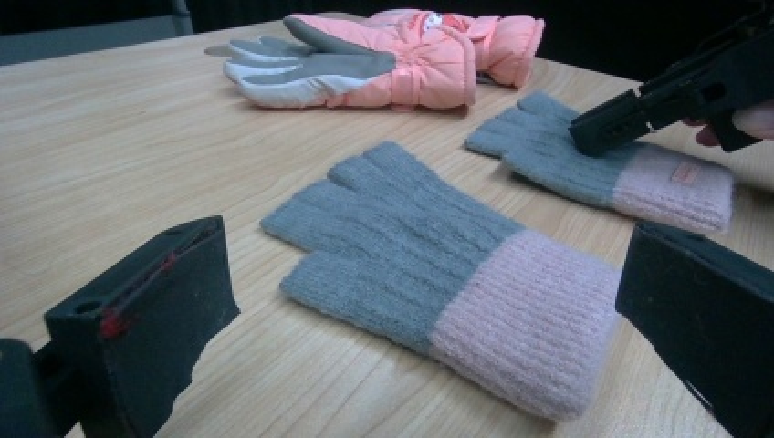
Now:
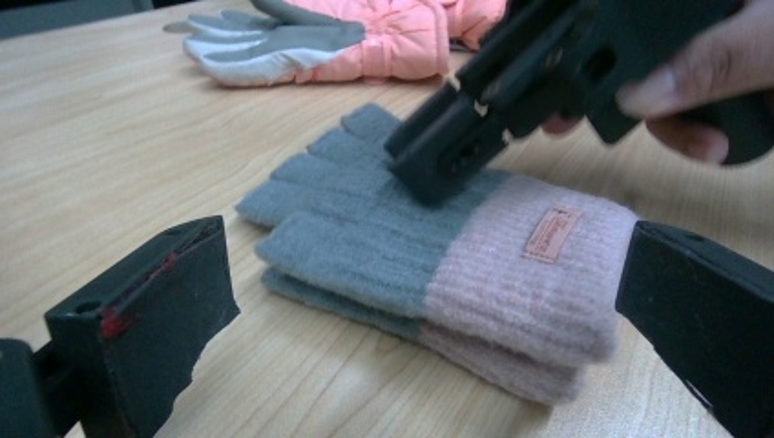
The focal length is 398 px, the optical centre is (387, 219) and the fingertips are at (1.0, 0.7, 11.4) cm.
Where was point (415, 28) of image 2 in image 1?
[444, 60]
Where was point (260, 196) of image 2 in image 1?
[282, 214]
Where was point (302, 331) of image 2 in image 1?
[323, 345]
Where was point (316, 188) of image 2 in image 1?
[336, 215]
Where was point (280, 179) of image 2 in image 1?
[302, 201]
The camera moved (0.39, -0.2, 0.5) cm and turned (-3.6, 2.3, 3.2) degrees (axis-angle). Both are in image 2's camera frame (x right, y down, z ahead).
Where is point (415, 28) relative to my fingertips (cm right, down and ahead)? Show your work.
Match in image 1: (444, 60)
Lens distortion: small
With the camera's turn undone = (444, 60) rotated by (3.6, -2.3, -3.2) degrees = (419, 28)
Disparity in x = 419 - 415 = 4 px, too small to triangulate
Estimated depth: about 28.9 cm
Right of the camera = (x - centre x) * depth / focal length = (415 - 387) * 28.9 / 398 = 2.0 cm
Down from the camera = (y - centre y) * depth / focal length = (28 - 219) * 28.9 / 398 = -13.9 cm
From the fingertips = (right, down, depth) - fingertips = (2.0, -13.9, 28.9) - (1.0, 0.7, 11.4) = (1.0, -14.6, 17.5) cm
Between the fingers? no
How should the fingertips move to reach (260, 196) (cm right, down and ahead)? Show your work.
Match in image 1: (282, 214)
Lens distortion: small, but the parallax is too slight for a reliable depth
Estimated depth: about 17.8 cm
Right of the camera = (x - centre x) * depth / focal length = (260 - 387) * 17.8 / 398 = -5.7 cm
Down from the camera = (y - centre y) * depth / focal length = (196 - 219) * 17.8 / 398 = -1.0 cm
From the fingertips = (right, down, depth) - fingertips = (-5.7, -1.0, 17.8) - (1.0, 0.7, 11.4) = (-6.7, -1.7, 6.4) cm
Between the fingers? no
